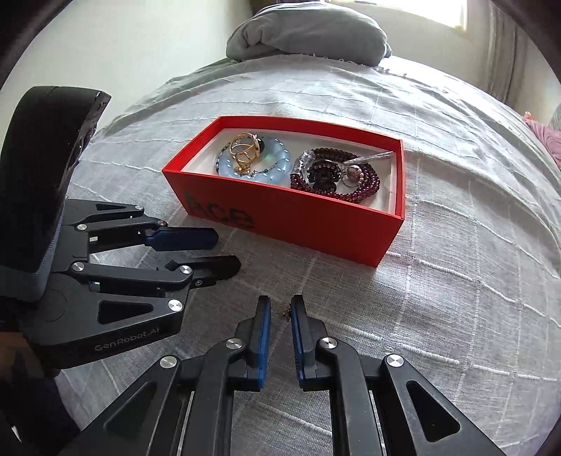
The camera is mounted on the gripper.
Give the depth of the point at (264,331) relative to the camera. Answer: 8.8 centimeters.
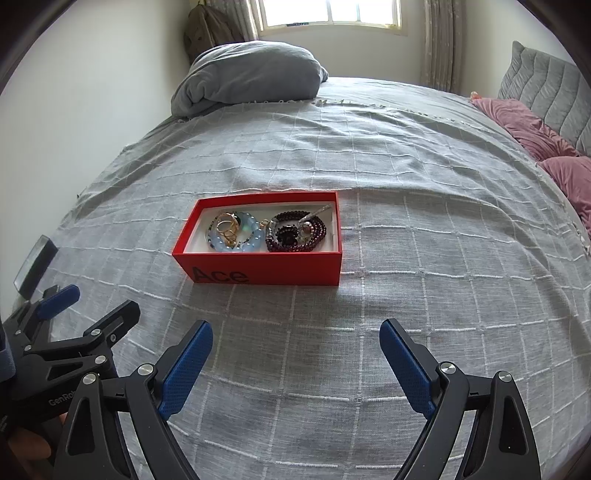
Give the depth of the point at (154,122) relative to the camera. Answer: 129.2 centimeters.
